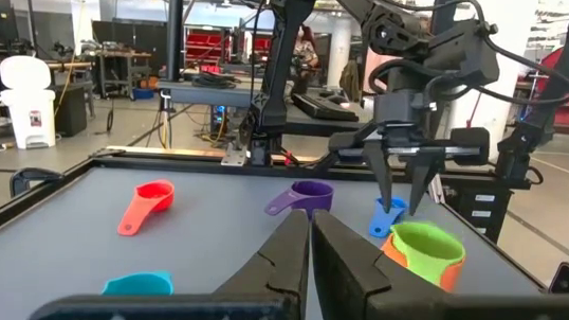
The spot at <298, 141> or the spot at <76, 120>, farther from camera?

the spot at <76, 120>

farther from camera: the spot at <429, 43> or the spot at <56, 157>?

the spot at <56, 157>

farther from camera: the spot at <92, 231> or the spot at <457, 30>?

the spot at <92, 231>

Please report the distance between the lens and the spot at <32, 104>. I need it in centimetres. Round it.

338 centimeters

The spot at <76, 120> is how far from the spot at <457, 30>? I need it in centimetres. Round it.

443 centimeters

